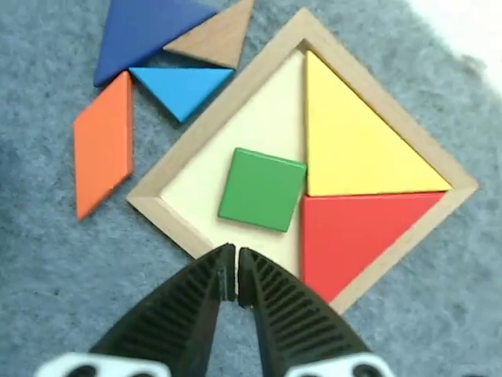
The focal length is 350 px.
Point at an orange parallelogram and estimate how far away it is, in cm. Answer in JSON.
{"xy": [103, 153], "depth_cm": 16.7}
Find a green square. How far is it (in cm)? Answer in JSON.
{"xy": [263, 189], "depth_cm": 17.0}
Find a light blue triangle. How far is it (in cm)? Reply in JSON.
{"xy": [184, 87], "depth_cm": 16.3}
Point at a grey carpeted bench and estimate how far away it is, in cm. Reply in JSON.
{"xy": [63, 275], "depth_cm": 18.6}
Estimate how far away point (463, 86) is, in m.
0.171
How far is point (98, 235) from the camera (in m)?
0.183
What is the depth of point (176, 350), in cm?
7.9
